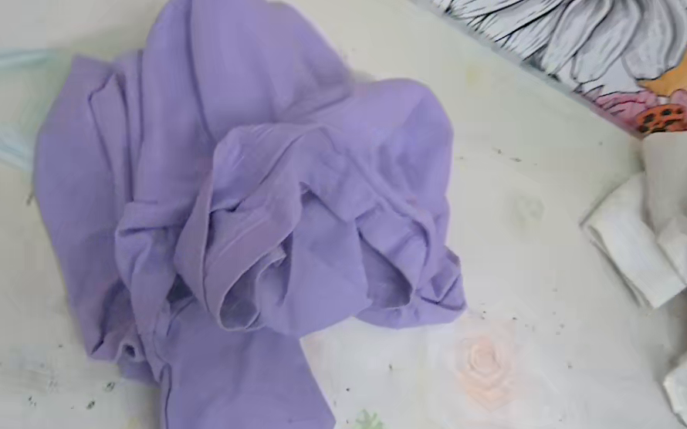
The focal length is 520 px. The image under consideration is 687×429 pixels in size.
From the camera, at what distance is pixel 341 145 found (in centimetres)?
27.8

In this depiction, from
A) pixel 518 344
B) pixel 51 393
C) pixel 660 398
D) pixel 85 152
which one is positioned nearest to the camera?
pixel 51 393

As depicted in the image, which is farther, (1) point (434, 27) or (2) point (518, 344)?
(1) point (434, 27)

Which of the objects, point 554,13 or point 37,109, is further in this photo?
point 554,13

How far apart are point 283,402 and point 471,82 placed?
355 millimetres

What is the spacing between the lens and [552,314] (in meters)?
0.426

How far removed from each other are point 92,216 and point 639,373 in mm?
442

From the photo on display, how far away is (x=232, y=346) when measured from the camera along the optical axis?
0.265 meters

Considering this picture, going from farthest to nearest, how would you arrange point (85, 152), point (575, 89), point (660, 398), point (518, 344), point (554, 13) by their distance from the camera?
1. point (575, 89)
2. point (554, 13)
3. point (660, 398)
4. point (518, 344)
5. point (85, 152)

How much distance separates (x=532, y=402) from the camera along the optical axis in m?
0.375

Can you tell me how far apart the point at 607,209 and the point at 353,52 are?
28.1cm

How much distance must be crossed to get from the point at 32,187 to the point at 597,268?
0.451 metres

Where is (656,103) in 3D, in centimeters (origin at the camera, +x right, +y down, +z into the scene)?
(36.6, -12.0, 63.4)

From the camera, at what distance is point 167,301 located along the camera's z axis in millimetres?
244

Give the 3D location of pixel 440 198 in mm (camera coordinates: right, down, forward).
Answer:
(64, -9, 355)

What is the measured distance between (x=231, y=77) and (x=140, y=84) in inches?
1.94

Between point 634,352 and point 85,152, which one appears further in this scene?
point 634,352

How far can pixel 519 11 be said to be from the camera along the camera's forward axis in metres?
0.568

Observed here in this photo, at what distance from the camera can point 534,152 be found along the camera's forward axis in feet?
1.679

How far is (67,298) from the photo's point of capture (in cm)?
26.1

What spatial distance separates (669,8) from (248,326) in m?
0.535

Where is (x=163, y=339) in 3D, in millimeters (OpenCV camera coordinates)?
(-85, 55, 239)

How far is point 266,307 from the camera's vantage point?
24.0 cm
